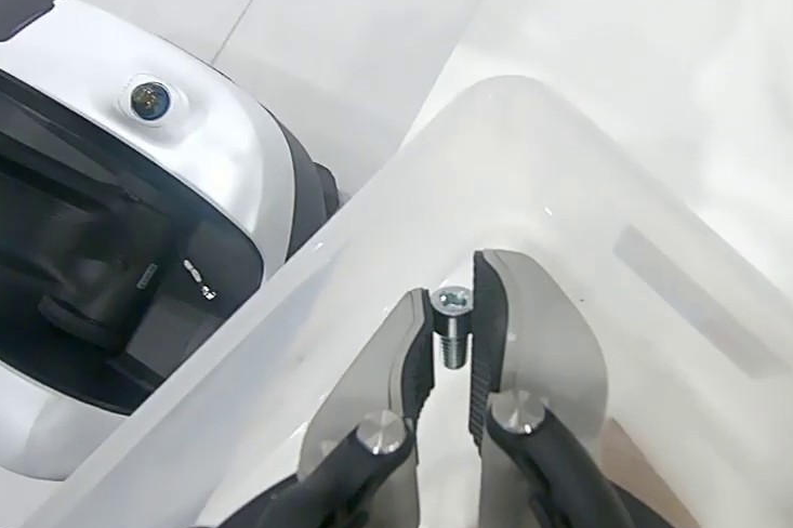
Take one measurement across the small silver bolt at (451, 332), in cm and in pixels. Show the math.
Physical size ≈ 2.0 cm
Opposite edges: (451, 284), (451, 369)
Apparent size = 369 - 284 = 85 px
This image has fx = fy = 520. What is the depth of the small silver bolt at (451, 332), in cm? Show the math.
Distance from the camera = focal length × physical size / apparent size = 520 × 2.0 / 85 = 12.2 cm
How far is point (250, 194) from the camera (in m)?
0.66
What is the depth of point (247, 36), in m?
1.11
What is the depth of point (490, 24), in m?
0.25
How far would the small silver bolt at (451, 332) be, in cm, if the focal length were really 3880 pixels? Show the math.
Distance from the camera = focal length × physical size / apparent size = 3880 × 2.0 / 85 = 91.3 cm
